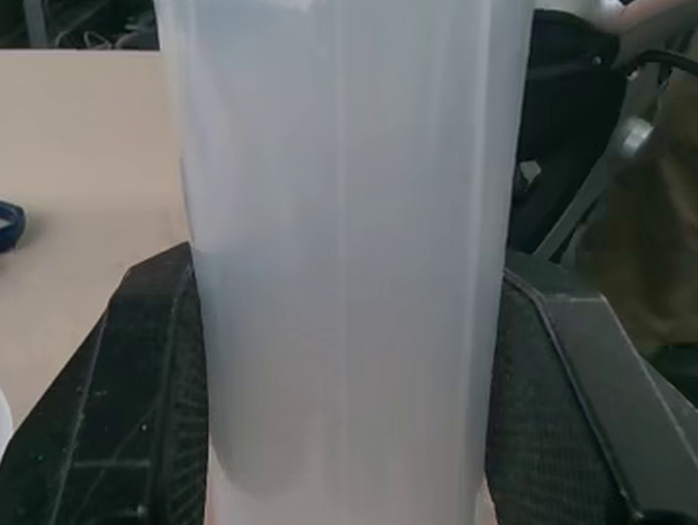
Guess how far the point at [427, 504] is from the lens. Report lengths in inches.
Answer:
Approx. 3.5 in.
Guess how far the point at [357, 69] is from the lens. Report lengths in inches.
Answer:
Approx. 2.7 in.
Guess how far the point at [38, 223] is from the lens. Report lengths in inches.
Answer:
Approx. 15.3 in.
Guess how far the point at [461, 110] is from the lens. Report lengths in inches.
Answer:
Approx. 2.8 in.
